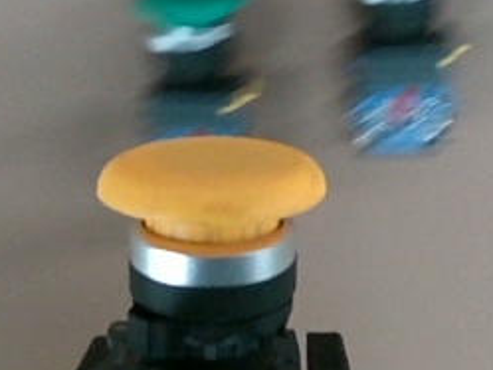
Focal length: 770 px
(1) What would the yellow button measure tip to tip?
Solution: Approx. 0.040 meters.
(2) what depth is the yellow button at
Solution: Approx. 0.129 meters.
